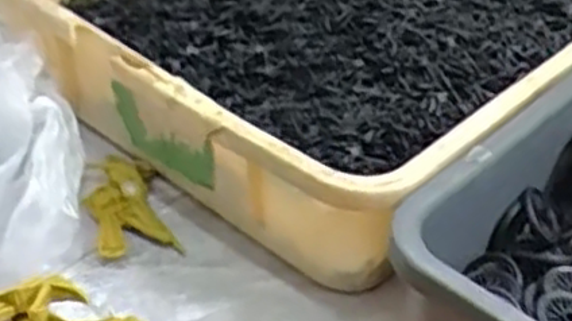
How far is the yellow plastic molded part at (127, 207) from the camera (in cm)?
54.5
